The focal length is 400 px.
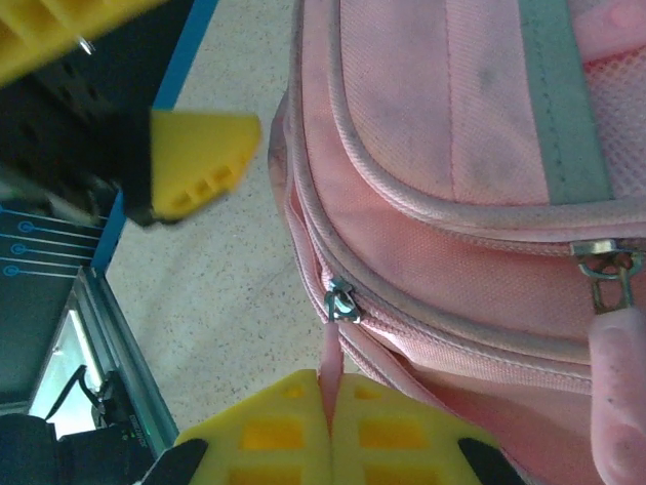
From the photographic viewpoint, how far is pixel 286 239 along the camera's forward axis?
33.3 cm

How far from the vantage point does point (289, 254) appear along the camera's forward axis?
32.8 cm

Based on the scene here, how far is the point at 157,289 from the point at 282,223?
0.690ft

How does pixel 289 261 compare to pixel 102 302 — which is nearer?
pixel 289 261

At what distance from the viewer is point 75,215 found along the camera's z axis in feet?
0.585

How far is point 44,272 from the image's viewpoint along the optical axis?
608 millimetres

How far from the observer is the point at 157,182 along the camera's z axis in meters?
0.192

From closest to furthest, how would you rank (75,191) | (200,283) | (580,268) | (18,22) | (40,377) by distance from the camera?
1. (580,268)
2. (18,22)
3. (75,191)
4. (200,283)
5. (40,377)

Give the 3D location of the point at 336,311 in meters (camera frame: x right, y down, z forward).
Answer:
(0.004, 0.019, 0.108)

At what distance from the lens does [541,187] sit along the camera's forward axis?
0.079m

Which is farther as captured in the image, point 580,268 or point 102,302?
point 102,302

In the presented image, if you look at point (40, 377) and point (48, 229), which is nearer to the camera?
point (48, 229)

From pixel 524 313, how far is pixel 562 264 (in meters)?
0.013

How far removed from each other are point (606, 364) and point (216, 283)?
13.90 inches

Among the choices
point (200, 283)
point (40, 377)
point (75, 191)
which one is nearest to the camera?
point (75, 191)

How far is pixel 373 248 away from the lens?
0.103 meters

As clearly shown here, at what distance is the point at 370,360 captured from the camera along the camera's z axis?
12.1 centimetres

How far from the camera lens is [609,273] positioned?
0.248 feet

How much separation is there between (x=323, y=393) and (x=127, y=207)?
0.499 ft

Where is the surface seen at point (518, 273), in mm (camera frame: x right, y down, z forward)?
(42, 7, 86)

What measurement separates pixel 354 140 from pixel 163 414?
16.22 inches

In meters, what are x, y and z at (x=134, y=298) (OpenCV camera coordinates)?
(-0.233, 0.070, 0.496)

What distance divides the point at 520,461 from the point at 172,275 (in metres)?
0.401
